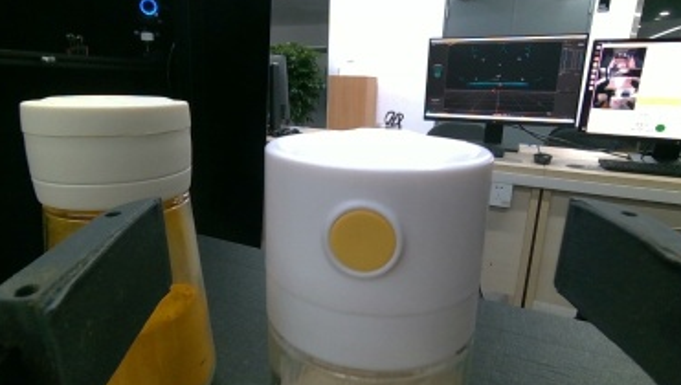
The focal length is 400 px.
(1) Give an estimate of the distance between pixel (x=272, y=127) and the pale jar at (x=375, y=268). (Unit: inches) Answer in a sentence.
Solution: The distance from pixel (x=272, y=127) to the pale jar at (x=375, y=268) is 82.9in.
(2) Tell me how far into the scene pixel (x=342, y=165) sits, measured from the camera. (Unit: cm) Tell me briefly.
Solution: Looking through the camera, pixel (x=342, y=165) is about 9.3cm away.
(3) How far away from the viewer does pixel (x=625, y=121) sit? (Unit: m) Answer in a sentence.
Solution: Seen from the camera, pixel (x=625, y=121) lies at a depth of 1.414m.
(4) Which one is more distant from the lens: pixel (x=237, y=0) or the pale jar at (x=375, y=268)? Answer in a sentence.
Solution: From the camera's viewpoint, the farther of pixel (x=237, y=0) and the pale jar at (x=375, y=268) is pixel (x=237, y=0).
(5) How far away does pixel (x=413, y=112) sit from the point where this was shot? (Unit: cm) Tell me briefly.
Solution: From the viewpoint of this photo, pixel (x=413, y=112) is 349.3cm away.
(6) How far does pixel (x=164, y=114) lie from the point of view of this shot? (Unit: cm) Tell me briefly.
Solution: The depth of pixel (x=164, y=114) is 15.1cm.
